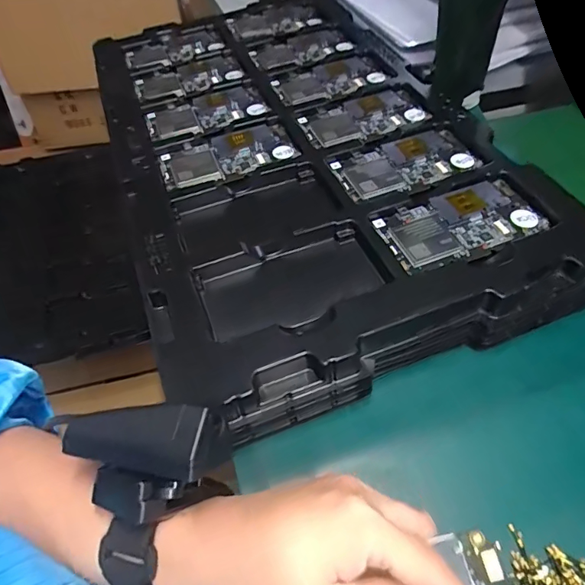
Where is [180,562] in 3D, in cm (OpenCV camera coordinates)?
(-4.7, 11.2, 19.2)

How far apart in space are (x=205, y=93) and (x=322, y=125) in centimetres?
14.9

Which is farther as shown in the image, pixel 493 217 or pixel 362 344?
pixel 493 217

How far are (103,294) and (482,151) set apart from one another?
2.016ft

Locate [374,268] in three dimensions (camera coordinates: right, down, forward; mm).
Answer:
(62, -18, 337)

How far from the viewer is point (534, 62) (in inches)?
23.38

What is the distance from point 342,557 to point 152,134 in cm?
42.6

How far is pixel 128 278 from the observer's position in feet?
2.48

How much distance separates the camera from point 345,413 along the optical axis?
0.30 metres

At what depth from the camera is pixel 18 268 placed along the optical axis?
77.7cm

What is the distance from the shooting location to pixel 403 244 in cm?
34.2

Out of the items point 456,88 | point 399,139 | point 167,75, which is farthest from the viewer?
point 167,75

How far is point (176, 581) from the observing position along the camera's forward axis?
19.2 centimetres

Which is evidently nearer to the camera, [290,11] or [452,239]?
[452,239]

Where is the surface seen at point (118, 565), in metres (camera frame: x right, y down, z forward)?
(-0.074, 0.117, 0.200)

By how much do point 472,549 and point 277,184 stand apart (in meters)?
0.31

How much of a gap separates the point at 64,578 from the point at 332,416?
0.17 m

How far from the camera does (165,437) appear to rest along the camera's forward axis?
0.20 m

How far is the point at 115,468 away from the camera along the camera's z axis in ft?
0.65

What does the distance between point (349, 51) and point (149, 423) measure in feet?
1.64

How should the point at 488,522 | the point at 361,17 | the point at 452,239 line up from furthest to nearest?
the point at 361,17 > the point at 452,239 > the point at 488,522

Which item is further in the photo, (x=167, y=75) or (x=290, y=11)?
(x=290, y=11)

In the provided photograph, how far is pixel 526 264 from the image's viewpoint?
0.31m
